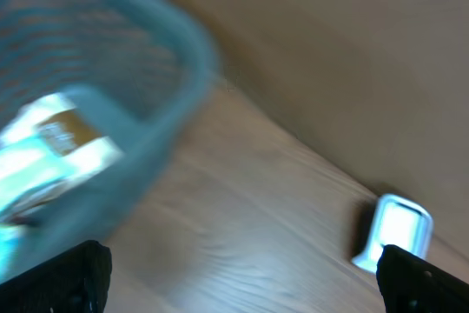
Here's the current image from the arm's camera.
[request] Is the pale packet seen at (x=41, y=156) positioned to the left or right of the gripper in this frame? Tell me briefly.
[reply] Left, judging by the image.
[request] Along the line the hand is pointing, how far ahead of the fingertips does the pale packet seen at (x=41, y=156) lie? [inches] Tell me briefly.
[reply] 11.1 inches more.
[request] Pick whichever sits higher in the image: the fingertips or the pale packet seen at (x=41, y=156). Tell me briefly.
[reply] The pale packet seen at (x=41, y=156) is higher in the image.
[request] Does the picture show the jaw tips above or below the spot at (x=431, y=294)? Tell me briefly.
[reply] In the picture, the jaw tips are above the spot at (x=431, y=294).
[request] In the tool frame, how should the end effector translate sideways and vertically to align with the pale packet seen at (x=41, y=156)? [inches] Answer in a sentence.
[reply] Shift 11.1 inches to the left and 4.0 inches down.
